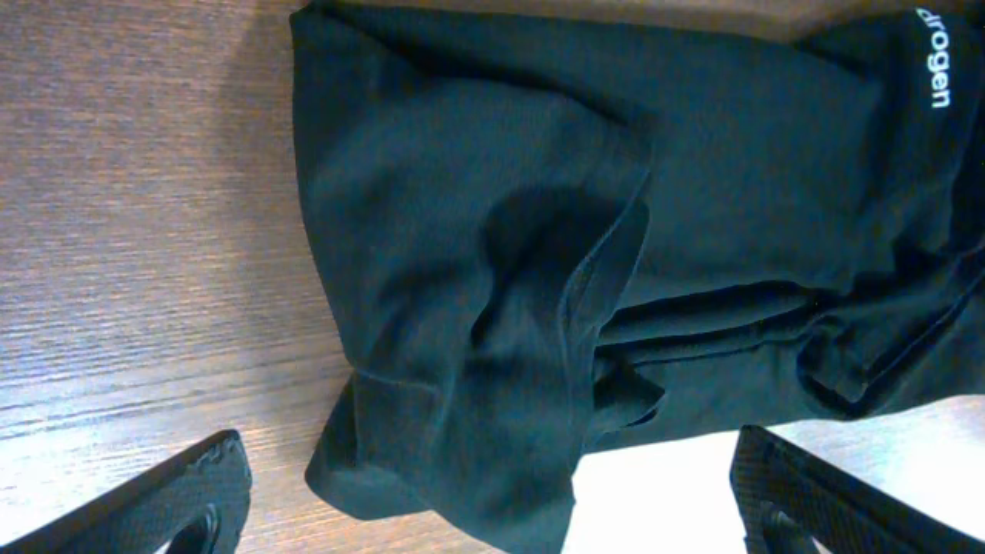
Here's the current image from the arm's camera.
With x growing to the right, is centre_x minus the black fabric seen at x=682, y=256's x less than zero?
Yes
Is the black fabric seen at x=682, y=256 more or less of a hazard to an arm working on the right side of the view than to one on the left?
More
